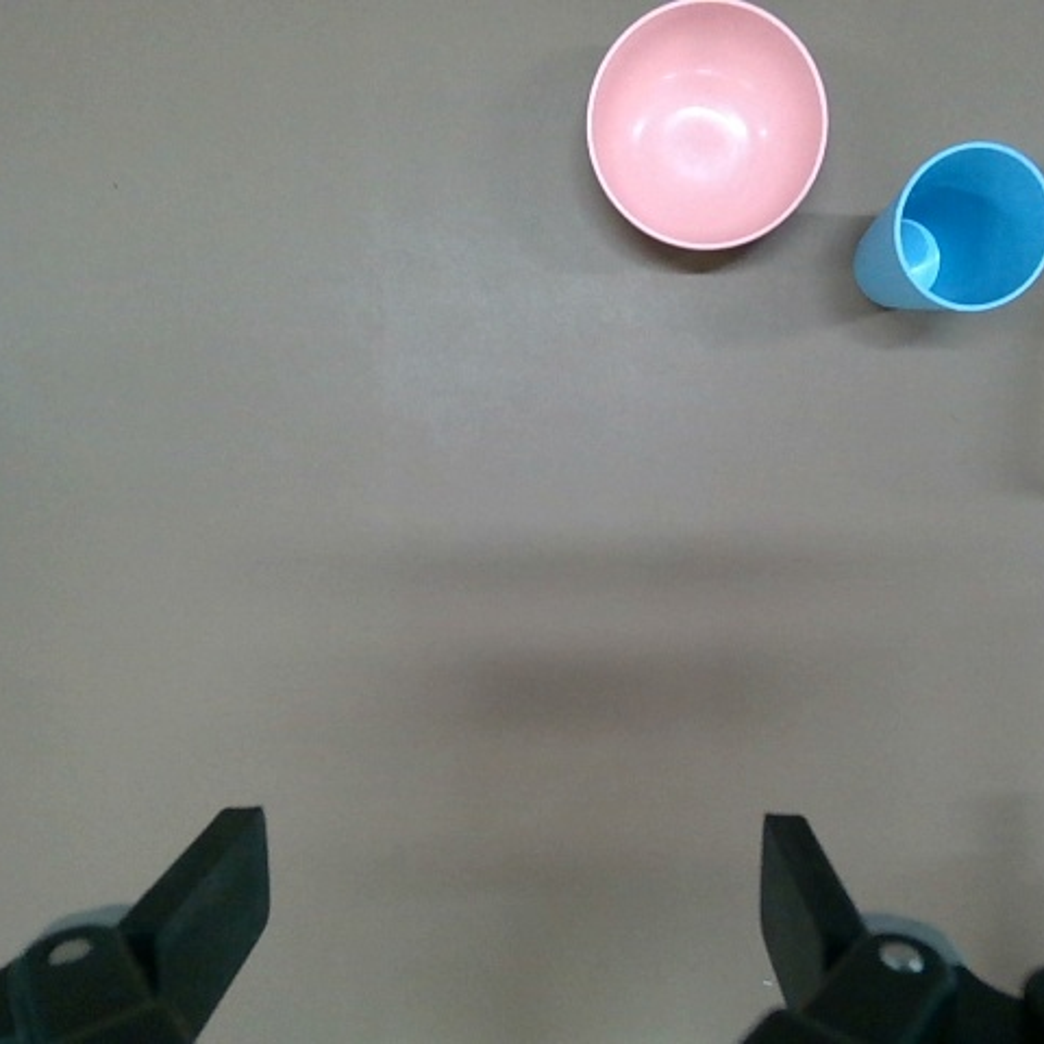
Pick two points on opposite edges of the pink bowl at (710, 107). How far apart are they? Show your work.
Actual span: about 13.3 cm
Opposite edges: (588, 125), (825, 125)
Span in the image = 825 - 588 = 237 px
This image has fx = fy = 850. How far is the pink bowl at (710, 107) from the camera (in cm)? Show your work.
Depth = focal length * actual span / span in the image = 850 * 13.3 / 237 = 47.7 cm
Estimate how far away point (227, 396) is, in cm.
53.7
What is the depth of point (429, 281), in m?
0.529
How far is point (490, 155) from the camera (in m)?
0.519
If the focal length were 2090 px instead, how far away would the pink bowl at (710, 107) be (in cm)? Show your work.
Depth = focal length * actual span / span in the image = 2090 * 13.3 / 237 = 117.3 cm
